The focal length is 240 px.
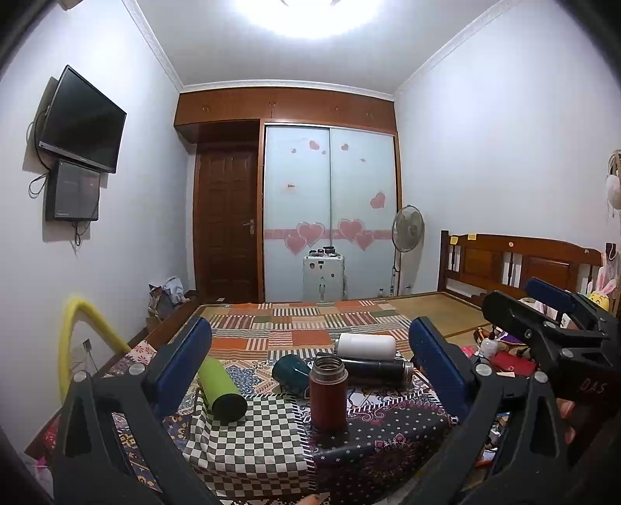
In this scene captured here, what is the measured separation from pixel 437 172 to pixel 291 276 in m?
1.735

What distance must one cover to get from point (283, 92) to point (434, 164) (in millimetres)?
1749

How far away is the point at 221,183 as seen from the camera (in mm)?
2803

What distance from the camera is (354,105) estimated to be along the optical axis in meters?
2.341

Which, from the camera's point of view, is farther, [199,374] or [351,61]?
[351,61]

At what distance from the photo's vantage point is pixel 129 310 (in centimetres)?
136.7

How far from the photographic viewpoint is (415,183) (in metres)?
2.204

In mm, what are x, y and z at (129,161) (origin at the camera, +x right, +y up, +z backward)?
(-1383, 674, -1328)

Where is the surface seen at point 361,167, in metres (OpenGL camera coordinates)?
(0.540, 0.890, -2.436)

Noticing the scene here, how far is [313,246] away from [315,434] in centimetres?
216.7

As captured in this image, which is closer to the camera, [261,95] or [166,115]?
[166,115]

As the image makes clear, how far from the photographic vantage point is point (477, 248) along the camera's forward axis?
1.380 m

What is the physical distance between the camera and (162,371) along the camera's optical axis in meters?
0.068

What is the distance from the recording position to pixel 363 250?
2.511 metres

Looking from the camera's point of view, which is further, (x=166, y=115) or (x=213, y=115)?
(x=213, y=115)

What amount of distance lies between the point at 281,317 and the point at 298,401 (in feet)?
3.188

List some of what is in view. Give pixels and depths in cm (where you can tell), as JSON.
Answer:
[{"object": "patterned cloth", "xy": [248, 443], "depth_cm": 27.0}, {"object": "white cup", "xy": [366, 346], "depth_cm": 48.7}, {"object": "yellow tube", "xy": [66, 342]}, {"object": "teal cup", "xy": [292, 374], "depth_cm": 40.8}, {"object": "green cup", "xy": [222, 389], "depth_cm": 33.1}, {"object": "black flask", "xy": [375, 369], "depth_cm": 41.7}]

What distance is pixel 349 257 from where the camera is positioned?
249.6 cm
